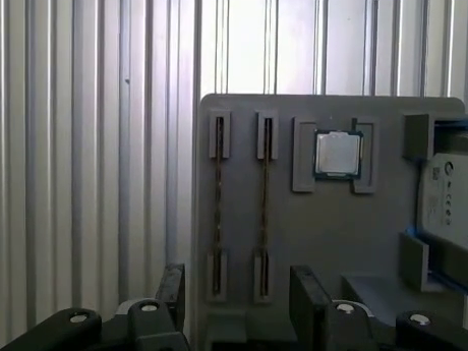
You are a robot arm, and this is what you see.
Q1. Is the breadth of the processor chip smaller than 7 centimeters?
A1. Yep

